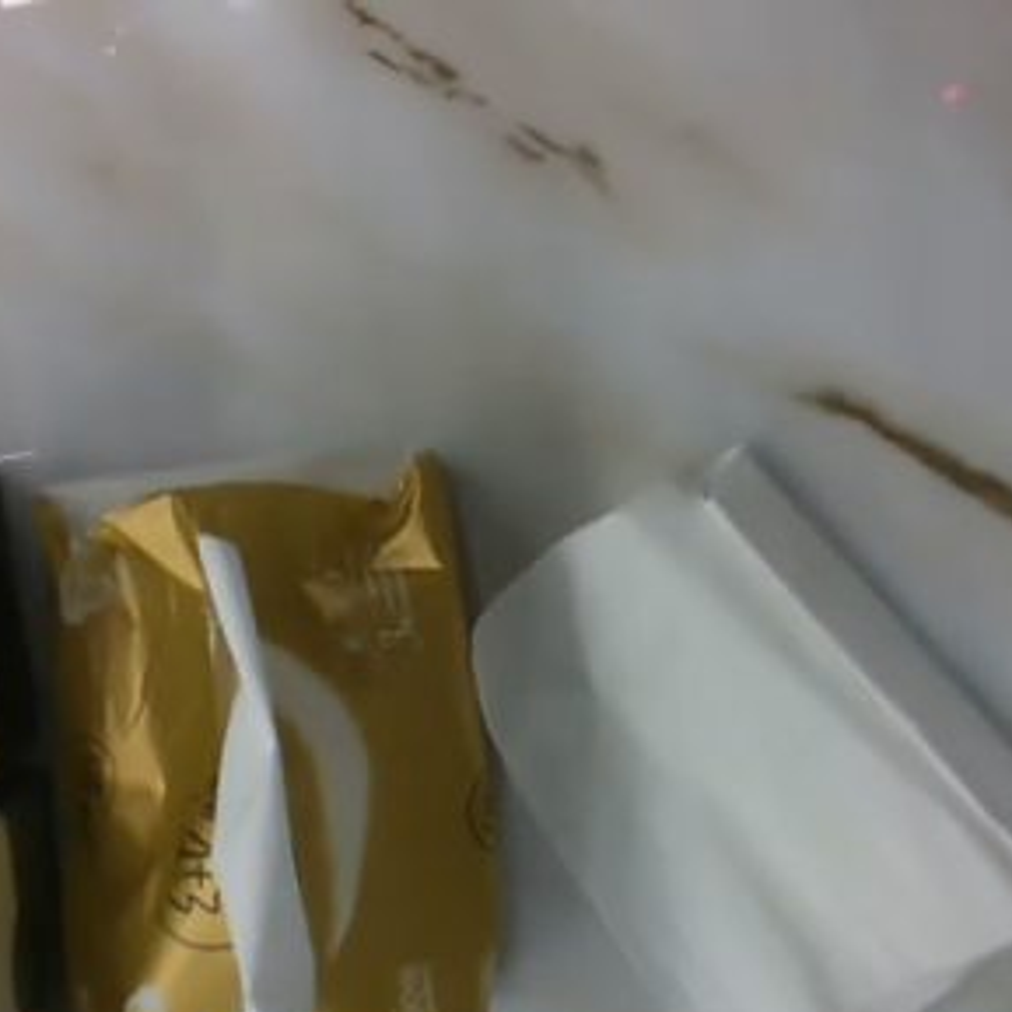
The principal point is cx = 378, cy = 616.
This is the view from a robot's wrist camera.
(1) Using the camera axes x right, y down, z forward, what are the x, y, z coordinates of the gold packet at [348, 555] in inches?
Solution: [-0.2, -0.5, 12.8]
